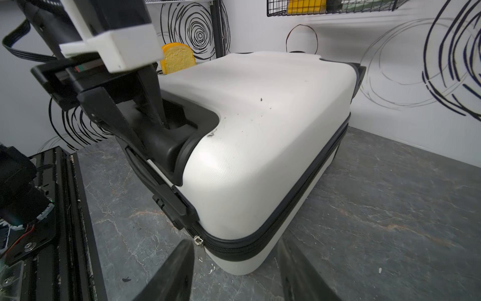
### Where does the suitcase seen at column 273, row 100 lie vertically with respect to the gripper's line of approach, according to the wrist camera? (in metres) A rough figure will do. Answer in JSON. Use signs: + is down.
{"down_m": -0.05}

### Which direction and how far sideways to align the fingertips with the suitcase? (in metres) A rough figure will do. Answer in JSON. Use signs: + is right.
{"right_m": 0.04}

### If the hand keeps moving straight where it points, how far until the fingertips are level with the suitcase? (in metres) A rough figure will do. Answer in JSON.
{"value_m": 0.12}

